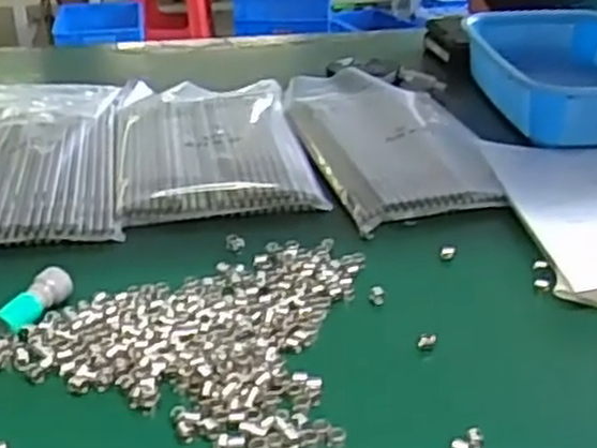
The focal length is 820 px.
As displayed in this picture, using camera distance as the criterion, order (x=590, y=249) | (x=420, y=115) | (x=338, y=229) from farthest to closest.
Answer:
(x=420, y=115) → (x=338, y=229) → (x=590, y=249)

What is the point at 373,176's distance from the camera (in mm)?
772

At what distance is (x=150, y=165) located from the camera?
79.3 centimetres

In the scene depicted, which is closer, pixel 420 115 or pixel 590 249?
pixel 590 249

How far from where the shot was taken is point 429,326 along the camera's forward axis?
59.3 cm

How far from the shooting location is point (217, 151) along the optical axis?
2.674 ft

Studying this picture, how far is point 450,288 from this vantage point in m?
0.65

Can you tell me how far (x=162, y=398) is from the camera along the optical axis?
511 millimetres

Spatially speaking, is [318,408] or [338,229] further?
[338,229]

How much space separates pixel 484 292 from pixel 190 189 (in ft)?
0.92

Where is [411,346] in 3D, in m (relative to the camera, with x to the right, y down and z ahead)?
(0.079, 0.086, 0.571)

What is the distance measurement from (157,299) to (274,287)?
3.44 inches

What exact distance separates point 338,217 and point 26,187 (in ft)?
0.92

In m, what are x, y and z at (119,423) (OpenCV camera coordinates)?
(-0.108, 0.121, 0.499)

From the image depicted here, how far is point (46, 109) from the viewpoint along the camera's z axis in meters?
0.87

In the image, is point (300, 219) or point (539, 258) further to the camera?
point (300, 219)

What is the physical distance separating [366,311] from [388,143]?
286 millimetres

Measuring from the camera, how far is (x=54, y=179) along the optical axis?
75.6 centimetres

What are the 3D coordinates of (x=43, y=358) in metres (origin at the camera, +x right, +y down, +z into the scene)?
(-0.168, 0.088, 0.546)

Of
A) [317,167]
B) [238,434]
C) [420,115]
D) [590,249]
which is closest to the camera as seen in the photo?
[238,434]

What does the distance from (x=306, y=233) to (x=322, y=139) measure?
18.0 cm

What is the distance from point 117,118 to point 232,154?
161 mm

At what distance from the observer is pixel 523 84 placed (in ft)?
2.83
